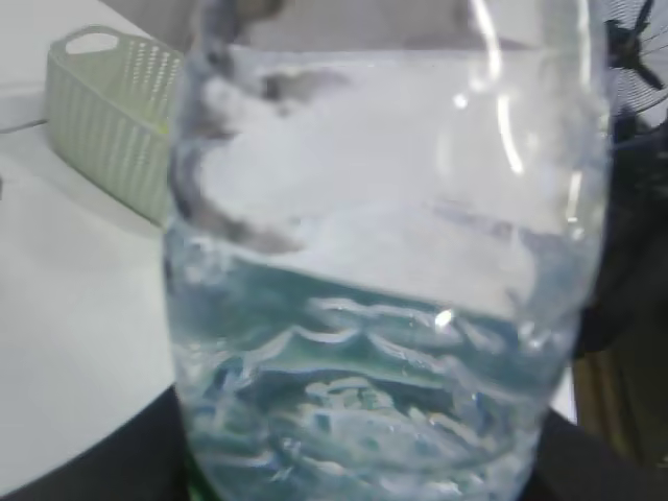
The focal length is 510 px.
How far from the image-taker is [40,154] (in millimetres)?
453

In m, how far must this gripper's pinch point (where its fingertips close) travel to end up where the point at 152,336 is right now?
0.285

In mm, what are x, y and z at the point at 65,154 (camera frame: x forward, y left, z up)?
(453, 236, 70)

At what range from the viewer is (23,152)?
17.53 inches

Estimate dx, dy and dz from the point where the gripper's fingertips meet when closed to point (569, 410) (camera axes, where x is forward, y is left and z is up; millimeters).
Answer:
(429, -246, -155)

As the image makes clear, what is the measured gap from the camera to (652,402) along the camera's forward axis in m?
1.681

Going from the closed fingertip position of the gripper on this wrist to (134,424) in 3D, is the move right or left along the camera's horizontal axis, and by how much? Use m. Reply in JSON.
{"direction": "left", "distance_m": 0.033}

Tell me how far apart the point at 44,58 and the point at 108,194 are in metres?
0.225

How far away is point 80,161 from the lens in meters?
0.446

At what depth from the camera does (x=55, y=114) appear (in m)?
0.434

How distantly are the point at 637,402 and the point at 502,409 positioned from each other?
1952 mm

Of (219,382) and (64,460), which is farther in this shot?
(64,460)

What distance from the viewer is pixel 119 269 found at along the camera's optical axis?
0.401m

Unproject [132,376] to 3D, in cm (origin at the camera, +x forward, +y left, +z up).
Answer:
(33.9, 13.3, -9.3)

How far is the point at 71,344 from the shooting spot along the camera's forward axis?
33.5 centimetres

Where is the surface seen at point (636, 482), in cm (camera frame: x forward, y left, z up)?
(6.4, -3.7, -3.1)

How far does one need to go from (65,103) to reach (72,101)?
11mm

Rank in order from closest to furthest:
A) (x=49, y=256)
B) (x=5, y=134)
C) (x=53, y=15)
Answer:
1. (x=49, y=256)
2. (x=5, y=134)
3. (x=53, y=15)

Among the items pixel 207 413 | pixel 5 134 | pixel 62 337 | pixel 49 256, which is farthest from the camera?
pixel 5 134

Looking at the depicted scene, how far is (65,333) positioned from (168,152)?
15.0 centimetres

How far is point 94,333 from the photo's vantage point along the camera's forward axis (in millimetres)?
349

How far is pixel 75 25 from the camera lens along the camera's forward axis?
0.658 metres

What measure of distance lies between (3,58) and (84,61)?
0.441ft

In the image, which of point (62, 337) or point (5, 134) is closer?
point (62, 337)

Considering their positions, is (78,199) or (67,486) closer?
(67,486)

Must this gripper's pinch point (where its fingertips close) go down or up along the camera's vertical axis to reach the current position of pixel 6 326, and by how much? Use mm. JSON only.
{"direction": "down", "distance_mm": 26}

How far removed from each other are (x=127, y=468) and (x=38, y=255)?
14.16 inches
